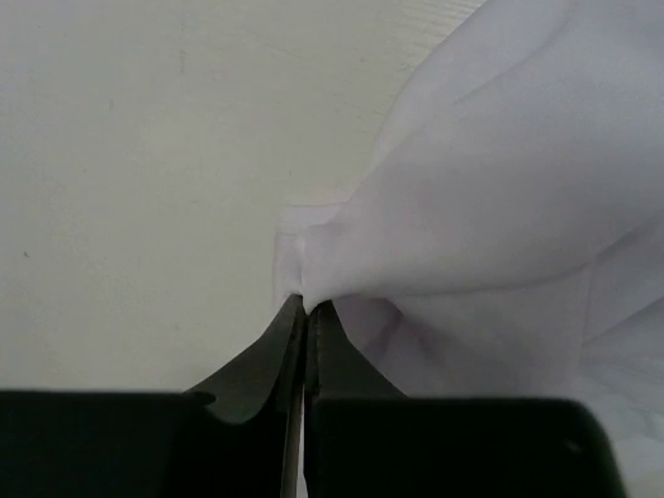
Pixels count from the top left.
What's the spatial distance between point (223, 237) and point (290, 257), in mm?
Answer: 47 mm
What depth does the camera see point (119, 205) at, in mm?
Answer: 318 mm
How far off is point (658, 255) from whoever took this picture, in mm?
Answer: 177 mm
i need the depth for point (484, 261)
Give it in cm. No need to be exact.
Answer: 20 cm
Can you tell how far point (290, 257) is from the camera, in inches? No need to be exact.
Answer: 10 in
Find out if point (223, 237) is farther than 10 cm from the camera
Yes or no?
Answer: yes
